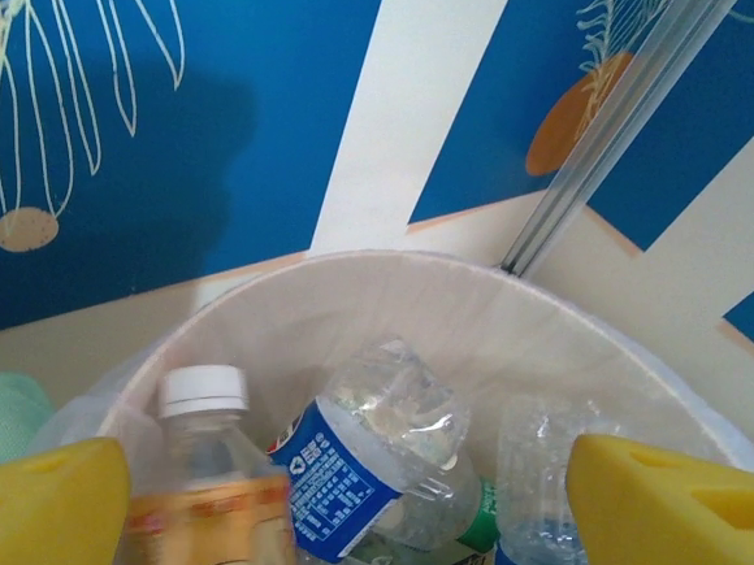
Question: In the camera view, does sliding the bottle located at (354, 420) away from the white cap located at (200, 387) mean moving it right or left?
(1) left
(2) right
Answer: 2

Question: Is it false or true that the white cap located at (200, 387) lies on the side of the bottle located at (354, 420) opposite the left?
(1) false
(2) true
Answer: 1

